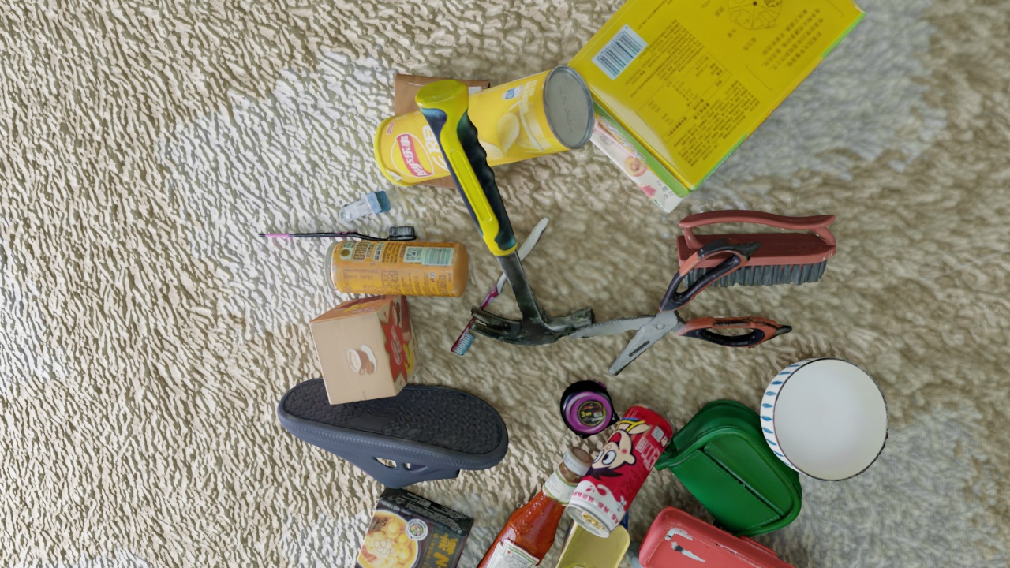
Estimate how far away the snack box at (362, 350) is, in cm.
78.4
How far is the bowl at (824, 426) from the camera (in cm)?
71.1
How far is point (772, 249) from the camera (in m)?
0.663
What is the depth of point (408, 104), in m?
0.746
